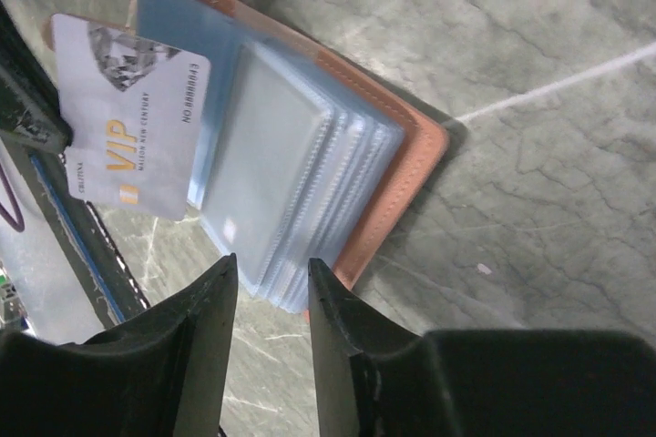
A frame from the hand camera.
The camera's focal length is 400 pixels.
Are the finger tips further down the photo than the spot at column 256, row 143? yes
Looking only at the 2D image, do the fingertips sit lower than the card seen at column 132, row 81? yes
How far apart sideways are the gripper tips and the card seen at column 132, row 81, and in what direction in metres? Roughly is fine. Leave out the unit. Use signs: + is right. -0.05
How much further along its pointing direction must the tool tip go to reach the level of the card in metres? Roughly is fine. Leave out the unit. 0.05
